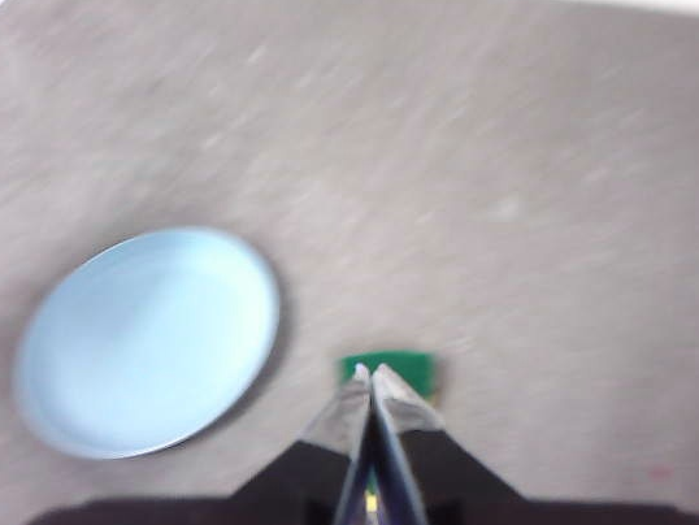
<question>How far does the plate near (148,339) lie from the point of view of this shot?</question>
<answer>19.0 inches</answer>
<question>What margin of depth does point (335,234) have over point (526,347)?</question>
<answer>3.6 inches</answer>
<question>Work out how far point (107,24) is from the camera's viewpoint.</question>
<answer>31.0 inches</answer>
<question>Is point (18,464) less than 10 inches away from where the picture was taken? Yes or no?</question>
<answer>no</answer>
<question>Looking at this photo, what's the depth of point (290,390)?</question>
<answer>17.6 inches</answer>
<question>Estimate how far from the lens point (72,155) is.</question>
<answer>25.3 inches</answer>
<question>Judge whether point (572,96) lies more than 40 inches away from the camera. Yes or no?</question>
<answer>no</answer>
